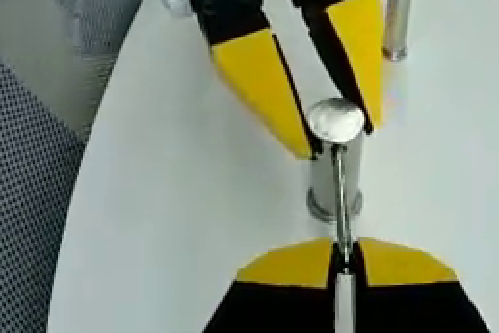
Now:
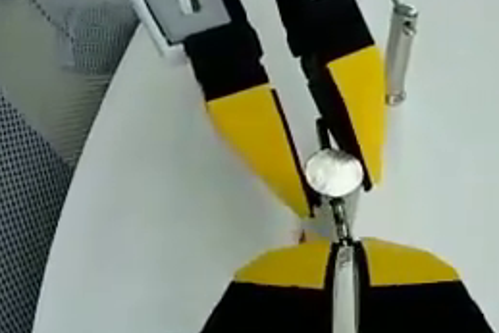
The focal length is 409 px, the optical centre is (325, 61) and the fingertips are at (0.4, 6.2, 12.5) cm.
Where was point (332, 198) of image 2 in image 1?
[334, 144]
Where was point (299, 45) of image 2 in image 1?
out of view
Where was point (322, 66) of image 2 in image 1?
[321, 12]
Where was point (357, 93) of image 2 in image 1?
[356, 39]
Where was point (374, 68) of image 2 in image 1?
[372, 15]
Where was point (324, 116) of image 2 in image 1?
[325, 61]
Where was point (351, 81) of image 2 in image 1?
[350, 28]
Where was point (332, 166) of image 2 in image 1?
[334, 114]
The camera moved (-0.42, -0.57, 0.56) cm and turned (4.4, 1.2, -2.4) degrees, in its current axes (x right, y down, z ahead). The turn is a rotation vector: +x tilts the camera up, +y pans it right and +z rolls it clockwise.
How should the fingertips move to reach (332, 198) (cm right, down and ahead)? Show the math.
Match in image 1: (334, 144)
Lens distortion: too large to triangulate
Depth by eye ≈ 12.6 cm
Right of the camera ≈ 0.2 cm
Down from the camera ≈ 4.4 cm
From the fingertips = (right, down, depth) - fingertips = (0.2, 4.4, 12.6) - (0.4, 6.2, 12.5) = (-0.2, -1.8, 0.1) cm
Between the fingers? maybe
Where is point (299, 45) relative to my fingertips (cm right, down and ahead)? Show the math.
Match in image 1: out of view, so can't triangulate
Depth by eye ≈ 14.5 cm
Right of the camera = (x - centre x) · depth / focal length = (299 - 325) · 14.5 / 409 = -0.9 cm
Down from the camera = (y - centre y) · depth / focal length = (45 - 61) · 14.5 / 409 = -0.6 cm
From the fingertips = (right, down, depth) - fingertips = (-0.9, -0.6, 14.5) - (0.4, 6.2, 12.5) = (-1.3, -6.8, 2.0) cm
Between the fingers? no
